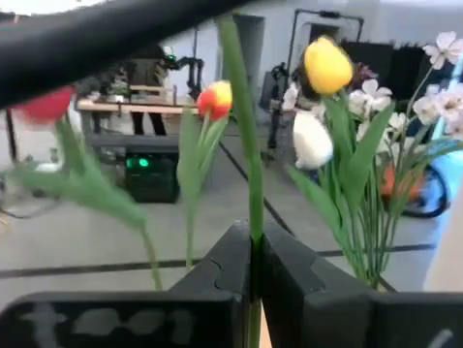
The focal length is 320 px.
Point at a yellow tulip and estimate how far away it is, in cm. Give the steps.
Location: (328, 68)
Endpoints: (311, 44), (340, 87)
Apparent size = sqrt((340 - 311)^2 + (87 - 44)^2) = 52 px
Actual size: about 4.4 cm
Distance = focal length * actual size / apparent size = 320 * 4.4 / 52 = 27.1 cm
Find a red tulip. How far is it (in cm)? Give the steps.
Location: (215, 100)
Endpoints: (214, 82), (214, 120)
Apparent size = 120 - 82 = 38 px
Actual size: about 3.7 cm
Distance = focal length * actual size / apparent size = 320 * 3.7 / 38 = 31.2 cm
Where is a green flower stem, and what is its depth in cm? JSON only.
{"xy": [228, 29], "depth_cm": 8.3}
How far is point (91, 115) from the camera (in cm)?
286.7
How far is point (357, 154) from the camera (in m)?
0.27
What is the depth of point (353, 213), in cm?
29.5
